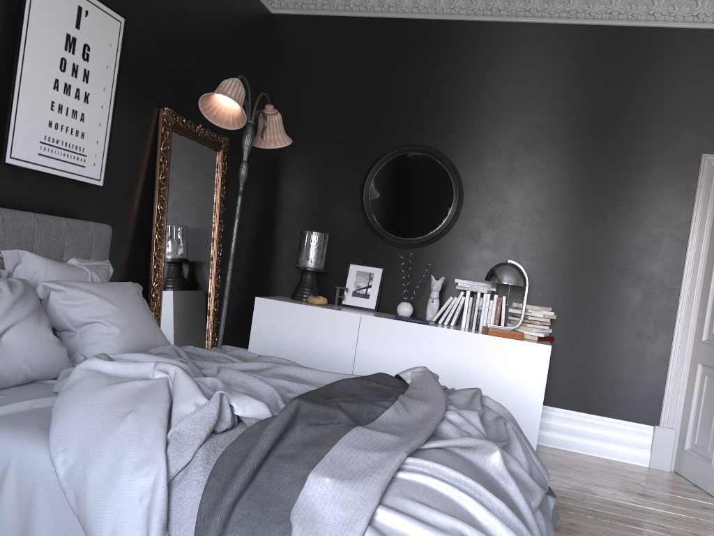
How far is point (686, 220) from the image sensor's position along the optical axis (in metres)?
4.94

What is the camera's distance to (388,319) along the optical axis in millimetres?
4886

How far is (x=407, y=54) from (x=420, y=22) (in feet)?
0.98

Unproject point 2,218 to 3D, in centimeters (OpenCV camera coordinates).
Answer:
(-175, -30, 306)

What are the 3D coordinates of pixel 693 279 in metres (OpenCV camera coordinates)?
(2.67, -0.01, 4.91)

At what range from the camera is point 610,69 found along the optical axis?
5098 mm

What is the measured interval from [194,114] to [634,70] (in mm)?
3574

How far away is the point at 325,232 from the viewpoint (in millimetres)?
5722

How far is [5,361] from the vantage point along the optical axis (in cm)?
238

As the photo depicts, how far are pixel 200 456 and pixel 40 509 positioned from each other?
530 millimetres

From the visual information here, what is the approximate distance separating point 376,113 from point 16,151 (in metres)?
3.20

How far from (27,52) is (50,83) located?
205 millimetres

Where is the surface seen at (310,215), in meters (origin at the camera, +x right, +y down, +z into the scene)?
(-0.43, -0.61, 5.76)

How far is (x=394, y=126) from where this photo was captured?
556cm

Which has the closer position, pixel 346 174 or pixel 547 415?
pixel 547 415

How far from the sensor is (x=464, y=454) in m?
2.27

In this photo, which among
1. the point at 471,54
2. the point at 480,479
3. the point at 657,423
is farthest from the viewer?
the point at 471,54

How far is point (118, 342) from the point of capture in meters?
3.04

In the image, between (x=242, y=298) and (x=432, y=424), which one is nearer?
(x=432, y=424)

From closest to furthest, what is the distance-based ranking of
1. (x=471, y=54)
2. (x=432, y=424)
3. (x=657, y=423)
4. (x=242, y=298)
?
(x=432, y=424) < (x=657, y=423) < (x=471, y=54) < (x=242, y=298)

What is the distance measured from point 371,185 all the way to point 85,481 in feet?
13.6

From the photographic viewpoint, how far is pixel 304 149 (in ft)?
19.0

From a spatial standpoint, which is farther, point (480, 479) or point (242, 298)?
point (242, 298)
